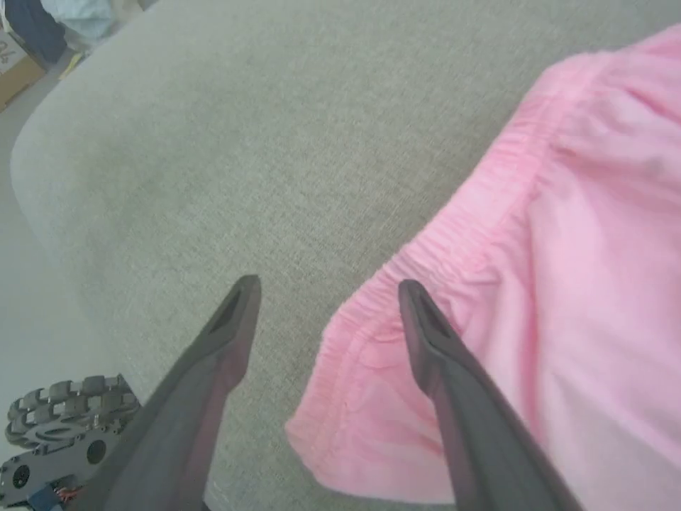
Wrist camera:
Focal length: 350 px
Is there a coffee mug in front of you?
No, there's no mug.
Need the closer of the spot at pixel (x=523, y=32) and the spot at pixel (x=511, y=150) to the camera.
The spot at pixel (x=511, y=150)
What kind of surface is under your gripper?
It is a grey, fabric-covered surface with rounded edges, like a cushion or padded seat.
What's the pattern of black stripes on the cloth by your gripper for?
The cloth has no black stripes; it's plain pink.
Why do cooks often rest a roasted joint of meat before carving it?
So it keeps more of its juices.
I'm trying to figure out how much farther back the spot at pixel (x=46, y=67) is than the spot at pixel (x=358, y=193). Any idea? A rough figure will do.
970 millimeters
what's the real distance the spot at pixel (x=46, y=67) to the robot wheel at pixel (x=67, y=411)
A rough figure will do.
1360 millimeters
Depth reading at the robot wheel at pixel (x=67, y=411)? A rough figure will do.
373 millimeters
